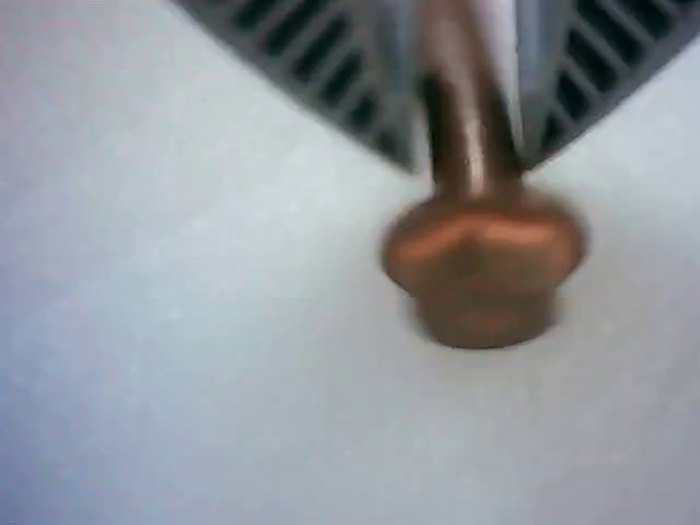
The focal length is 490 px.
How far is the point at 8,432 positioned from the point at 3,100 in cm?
9.6

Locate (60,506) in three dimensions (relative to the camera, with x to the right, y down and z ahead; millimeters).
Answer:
(-93, 78, 158)

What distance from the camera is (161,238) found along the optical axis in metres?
0.134

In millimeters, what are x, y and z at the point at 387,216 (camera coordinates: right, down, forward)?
(11, -13, 139)

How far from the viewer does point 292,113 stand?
126mm

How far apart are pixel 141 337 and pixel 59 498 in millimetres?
64

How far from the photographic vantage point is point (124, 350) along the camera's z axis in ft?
0.470

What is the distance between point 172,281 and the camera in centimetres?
13.8

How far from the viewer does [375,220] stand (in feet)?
0.454

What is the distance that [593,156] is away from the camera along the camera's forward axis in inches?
5.57

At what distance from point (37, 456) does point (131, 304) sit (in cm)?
6.0

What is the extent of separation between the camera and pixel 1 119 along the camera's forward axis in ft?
0.389

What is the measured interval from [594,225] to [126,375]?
0.478 ft

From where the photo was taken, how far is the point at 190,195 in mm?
130
